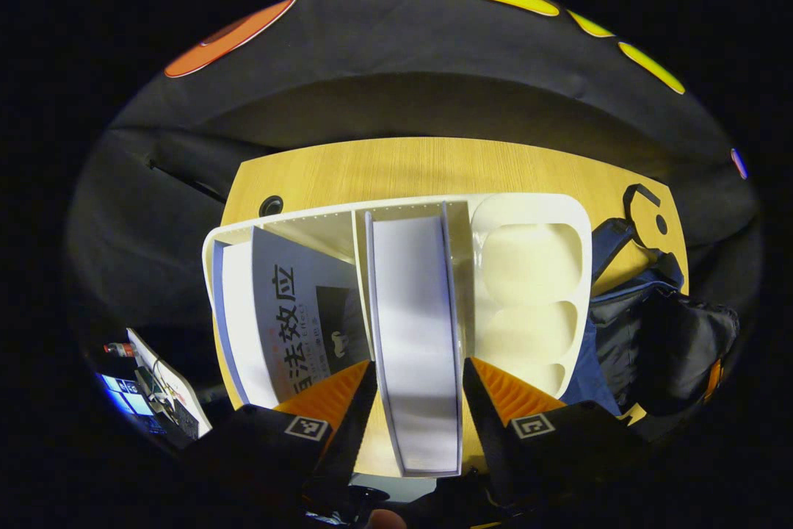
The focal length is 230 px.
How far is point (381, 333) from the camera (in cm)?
11.5
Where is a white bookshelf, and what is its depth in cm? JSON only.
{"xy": [529, 212], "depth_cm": 14.6}
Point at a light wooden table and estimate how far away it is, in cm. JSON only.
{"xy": [390, 165], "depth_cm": 34.9}
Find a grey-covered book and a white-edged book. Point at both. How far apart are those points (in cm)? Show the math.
Grey-covered book: at (302, 308), depth ≈ 13.2 cm
White-edged book: at (415, 330), depth ≈ 11.5 cm
Difference in the image plane ≈ 7.3 cm
Depth difference = 13.2 − 11.5 = 1.7 cm
Distance = √(difference in the image plane² + depth difference²) = √(7.3² + 1.7²) = 7.5 cm
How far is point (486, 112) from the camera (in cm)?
27.0
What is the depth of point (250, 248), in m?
0.094
